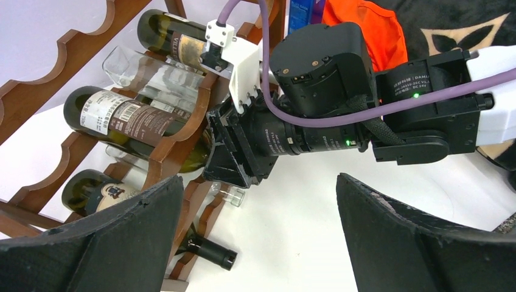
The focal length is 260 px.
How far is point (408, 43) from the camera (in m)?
0.56
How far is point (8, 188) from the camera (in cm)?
50.5
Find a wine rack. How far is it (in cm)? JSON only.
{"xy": [80, 45], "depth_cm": 33.8}
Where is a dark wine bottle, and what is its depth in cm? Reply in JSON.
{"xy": [171, 36], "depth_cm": 44.9}
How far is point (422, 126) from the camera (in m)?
0.20
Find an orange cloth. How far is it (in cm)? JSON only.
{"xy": [375, 18], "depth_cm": 57.8}
